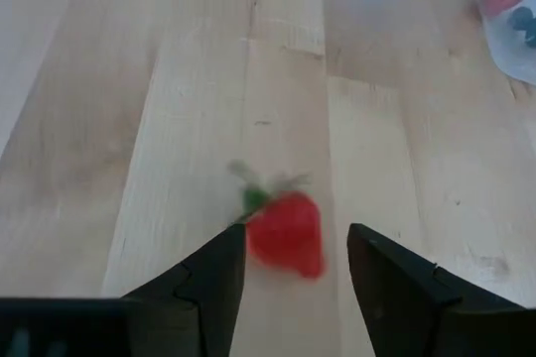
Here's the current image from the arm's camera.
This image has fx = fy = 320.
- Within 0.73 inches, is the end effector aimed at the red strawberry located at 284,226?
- Yes
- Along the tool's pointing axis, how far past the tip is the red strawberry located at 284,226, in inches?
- 0.9 inches
